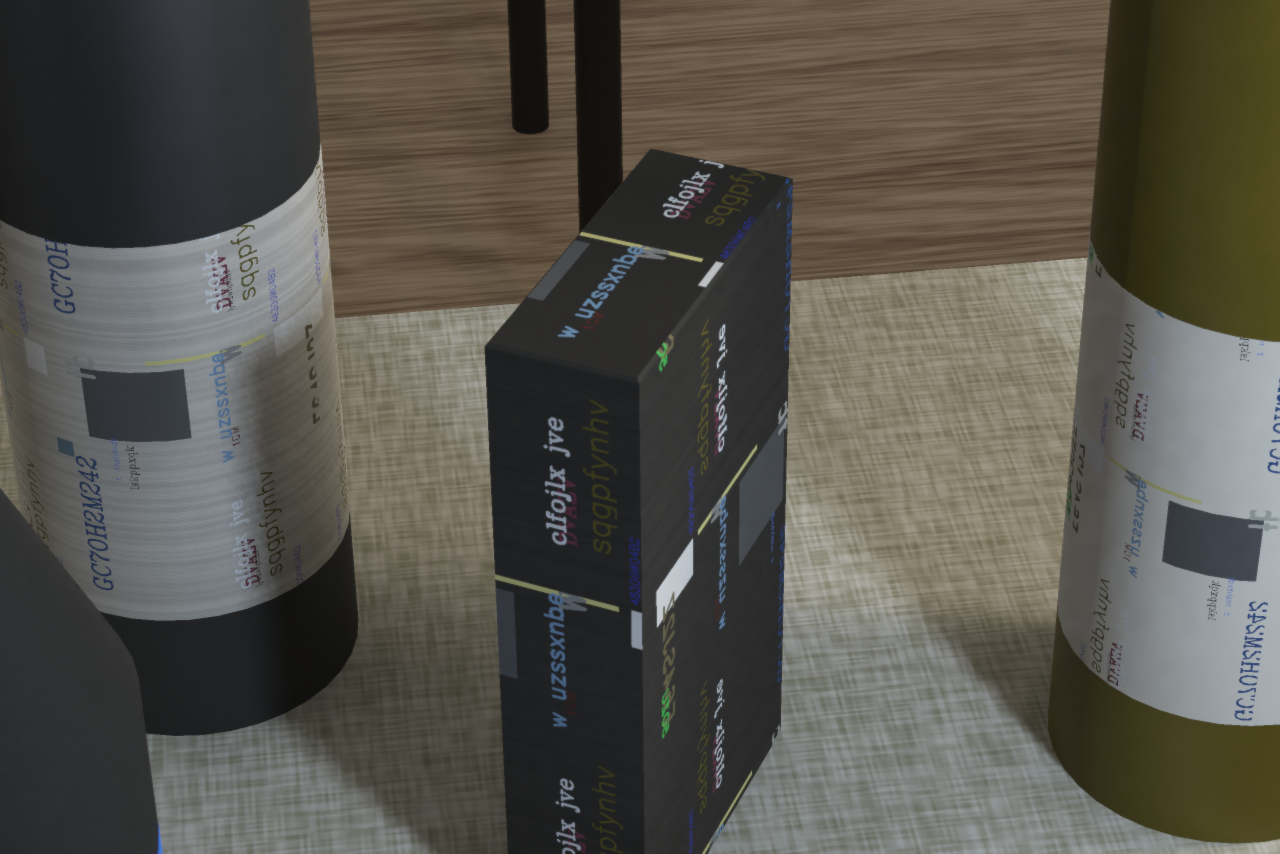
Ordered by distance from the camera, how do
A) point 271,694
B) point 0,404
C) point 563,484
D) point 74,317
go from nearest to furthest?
point 563,484
point 74,317
point 271,694
point 0,404

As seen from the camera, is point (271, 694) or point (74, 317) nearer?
point (74, 317)

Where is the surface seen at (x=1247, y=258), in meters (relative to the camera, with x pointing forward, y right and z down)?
(0.698, 0.137, -0.038)

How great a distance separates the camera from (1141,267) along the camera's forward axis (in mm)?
718

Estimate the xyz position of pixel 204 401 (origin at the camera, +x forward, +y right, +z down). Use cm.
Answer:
(77.5, -10.9, -0.6)

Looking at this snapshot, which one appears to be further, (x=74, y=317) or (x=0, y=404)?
(x=0, y=404)

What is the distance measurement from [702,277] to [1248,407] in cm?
13.2

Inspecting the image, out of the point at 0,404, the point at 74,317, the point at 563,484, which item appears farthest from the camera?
the point at 0,404

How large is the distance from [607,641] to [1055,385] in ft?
0.975

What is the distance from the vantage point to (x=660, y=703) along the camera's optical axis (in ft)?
2.394

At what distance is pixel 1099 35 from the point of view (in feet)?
7.997

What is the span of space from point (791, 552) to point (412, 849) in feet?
0.527

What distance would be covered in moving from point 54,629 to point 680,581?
0.214 meters

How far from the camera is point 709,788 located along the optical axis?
783 mm

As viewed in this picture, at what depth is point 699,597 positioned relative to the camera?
0.739m

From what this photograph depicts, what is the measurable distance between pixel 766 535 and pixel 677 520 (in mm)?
73

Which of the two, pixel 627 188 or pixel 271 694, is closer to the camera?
pixel 627 188

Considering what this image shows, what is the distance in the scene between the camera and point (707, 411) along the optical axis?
2.339 feet

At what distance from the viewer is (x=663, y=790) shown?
74.7 centimetres

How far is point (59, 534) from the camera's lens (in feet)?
2.652

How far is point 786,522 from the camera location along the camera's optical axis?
2.988ft

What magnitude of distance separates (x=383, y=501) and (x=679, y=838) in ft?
0.631

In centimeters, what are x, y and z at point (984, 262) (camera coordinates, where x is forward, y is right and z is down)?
(216.8, 24.1, -11.5)
